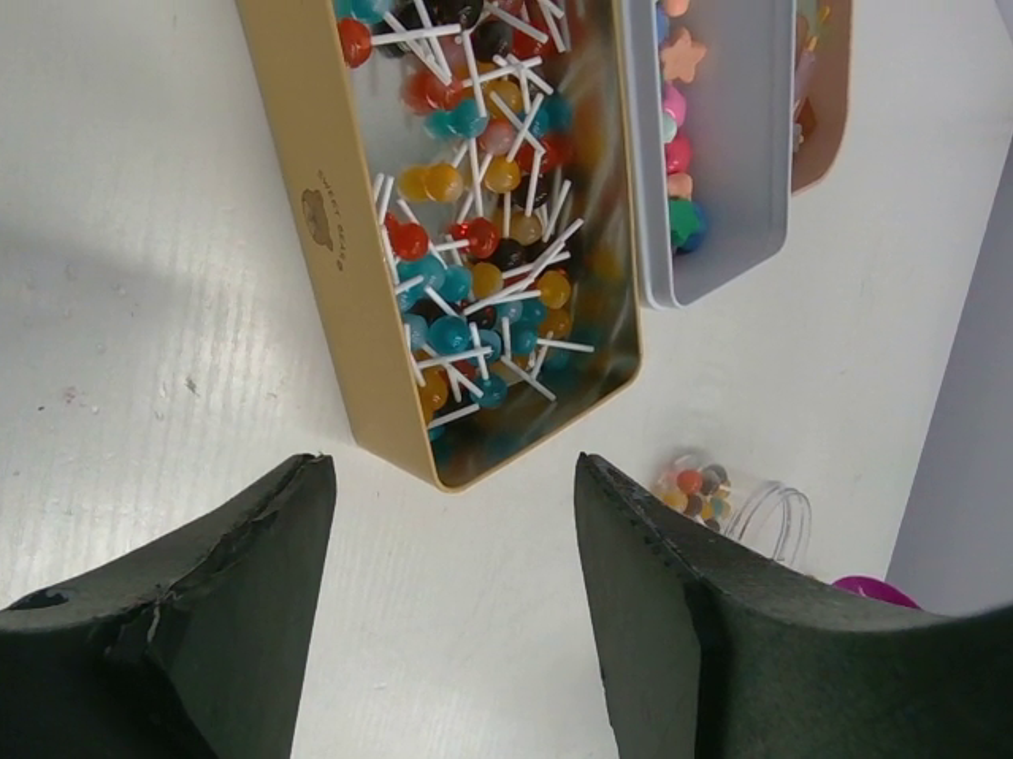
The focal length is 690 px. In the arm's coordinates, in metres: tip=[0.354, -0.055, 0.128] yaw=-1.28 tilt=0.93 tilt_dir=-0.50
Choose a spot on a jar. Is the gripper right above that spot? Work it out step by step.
Jar: pixel (714, 493)
Where the gripper would land: (226, 375)
Error right in the image ≈ 0.295 m
Error up in the image ≈ -0.124 m
Image right, in the arm's axes = (cos(yaw), sin(yaw)) = (cos(-1.28), sin(-1.28)) = (0.287, -0.958)
Image up, in the arm's axes = (-sin(yaw), cos(yaw)) = (0.958, 0.287)
Move = error right × image right + error up × image up = 0.295 × (0.287, -0.958) + (-0.124) × (0.958, 0.287) = (-0.034, -0.318) m
New position = tip + move = (0.354, -0.055) + (-0.034, -0.318) = (0.320, -0.373) m
Distance to move = √((-0.034)² + (-0.318)²) = 0.320 m
Lined up (within 0.02 m)? 0.320 ≥ 0.02, so no
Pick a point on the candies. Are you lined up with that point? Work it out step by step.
Candies: pixel (481, 235)
Where the gripper would land: (226, 375)
Error right in the image ≈ 0.098 m
Error up in the image ≈ 0.042 m
Image right, in the arm's axes = (cos(yaw), sin(yaw)) = (cos(-1.28), sin(-1.28)) = (0.287, -0.958)
Image up, in the arm's axes = (-sin(yaw), cos(yaw)) = (0.958, 0.287)
Move = error right × image right + error up × image up = 0.098 × (0.287, -0.958) + 0.042 × (0.958, 0.287) = (0.068, -0.082) m
New position = tip + move = (0.354, -0.055) + (0.068, -0.082) = (0.422, -0.137) m
Distance to move = √(0.068² + (-0.082)²) = 0.107 m
Lined up (within 0.02 m)? 0.107 ≥ 0.02, so no
